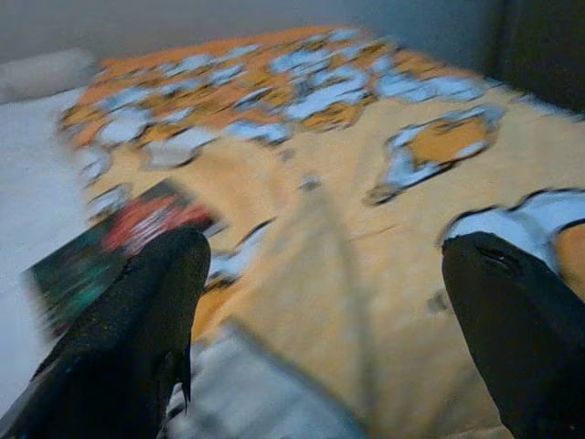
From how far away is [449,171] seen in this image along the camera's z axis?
1.481 feet

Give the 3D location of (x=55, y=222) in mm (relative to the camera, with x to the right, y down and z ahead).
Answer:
(-348, 1, 539)

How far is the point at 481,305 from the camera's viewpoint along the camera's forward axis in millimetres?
84

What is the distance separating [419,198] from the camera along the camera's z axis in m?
0.420

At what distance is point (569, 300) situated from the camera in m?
0.067

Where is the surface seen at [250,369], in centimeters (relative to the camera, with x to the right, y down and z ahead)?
(-3.5, 10.9, 28.0)

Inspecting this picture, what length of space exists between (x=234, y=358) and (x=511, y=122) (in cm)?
49.7

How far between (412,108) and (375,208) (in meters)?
0.288

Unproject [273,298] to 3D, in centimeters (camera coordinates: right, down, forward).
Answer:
(-1.9, 6.1, 30.2)

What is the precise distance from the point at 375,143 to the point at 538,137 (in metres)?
0.211

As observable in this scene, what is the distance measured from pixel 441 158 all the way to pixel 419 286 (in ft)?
0.672

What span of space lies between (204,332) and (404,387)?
0.172 m

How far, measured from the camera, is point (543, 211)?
1.266 ft

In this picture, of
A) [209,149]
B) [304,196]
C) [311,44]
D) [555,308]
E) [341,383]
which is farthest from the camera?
[311,44]

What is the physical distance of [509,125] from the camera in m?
0.527

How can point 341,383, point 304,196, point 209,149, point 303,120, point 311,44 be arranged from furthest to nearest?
point 311,44 → point 303,120 → point 209,149 → point 304,196 → point 341,383

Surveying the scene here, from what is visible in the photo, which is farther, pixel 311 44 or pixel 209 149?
pixel 311 44

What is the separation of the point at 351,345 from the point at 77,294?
268 mm

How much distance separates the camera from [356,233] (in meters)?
0.385

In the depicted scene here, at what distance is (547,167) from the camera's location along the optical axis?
439mm

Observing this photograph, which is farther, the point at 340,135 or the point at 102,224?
the point at 340,135

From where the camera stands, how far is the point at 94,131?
63.8cm

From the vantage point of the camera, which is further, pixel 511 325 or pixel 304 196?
pixel 304 196
